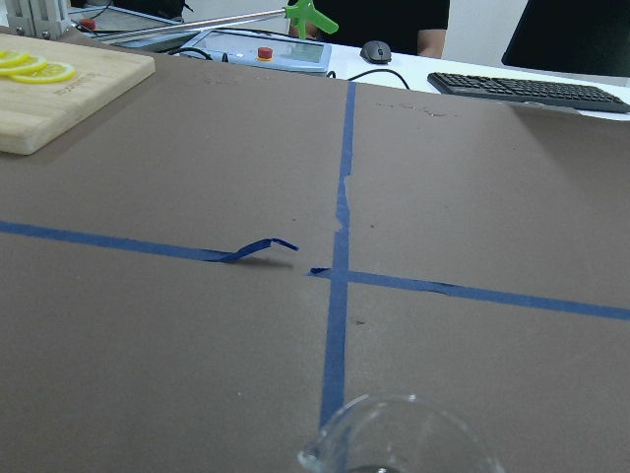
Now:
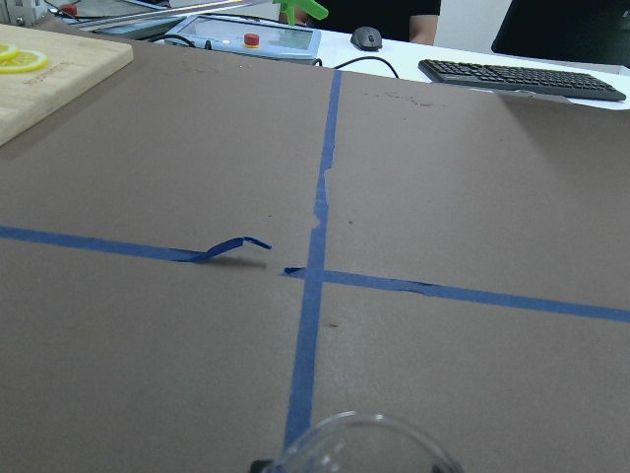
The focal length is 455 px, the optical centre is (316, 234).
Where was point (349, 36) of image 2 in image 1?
[359, 50]
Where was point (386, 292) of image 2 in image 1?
[409, 292]
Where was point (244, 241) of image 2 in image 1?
[272, 242]
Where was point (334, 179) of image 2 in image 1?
[353, 185]
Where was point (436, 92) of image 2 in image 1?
[448, 103]
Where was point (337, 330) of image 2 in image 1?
[364, 327]
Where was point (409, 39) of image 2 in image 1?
[417, 53]
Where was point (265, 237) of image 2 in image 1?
[291, 239]
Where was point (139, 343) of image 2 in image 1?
[176, 337]
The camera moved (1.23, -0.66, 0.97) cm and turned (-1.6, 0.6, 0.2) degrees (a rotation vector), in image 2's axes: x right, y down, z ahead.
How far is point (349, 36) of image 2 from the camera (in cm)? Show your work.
In image 1: (359, 50)
Lens distortion: small
Corrected for the turn = (359, 50) rotated by (1.6, -0.6, -0.2) degrees = (354, 35)
Parallax in x = 354 - 349 = 5 px, too small to triangulate
Depth by eye ≈ 116.3 cm
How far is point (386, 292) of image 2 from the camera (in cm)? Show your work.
In image 1: (409, 292)
Lens distortion: small
Corrected for the turn = (409, 292) rotated by (1.6, -0.6, -0.2) degrees = (404, 279)
Parallax in x = 404 - 386 = 18 px
Pixels from centre = 404 - 316 = 88 px
Depth = (focal length · move right - pixels from centre · move ahead) / parallax = (455 · 1.23 - 88 · 0.97) / 18 = (559.65 - 85.36) / 18 = 474.29 / 18 = 26.3 cm
